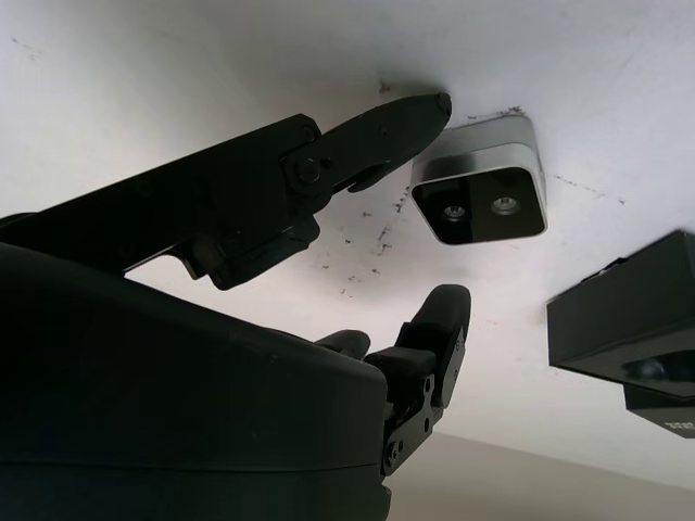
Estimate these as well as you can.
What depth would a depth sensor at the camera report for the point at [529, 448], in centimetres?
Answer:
74.3 centimetres
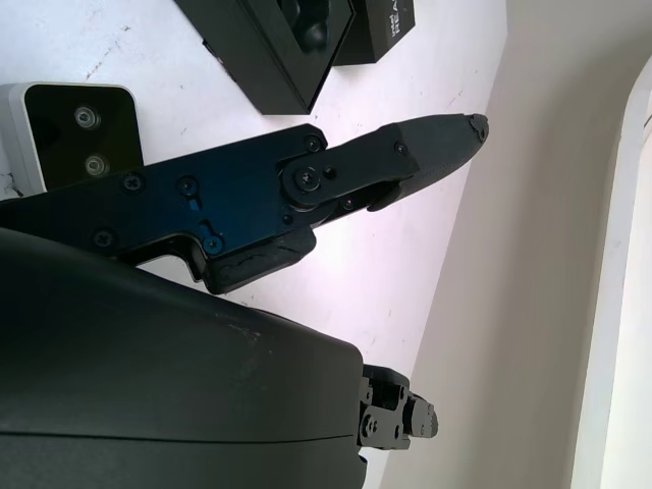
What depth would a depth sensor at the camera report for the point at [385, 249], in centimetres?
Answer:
50.6 centimetres
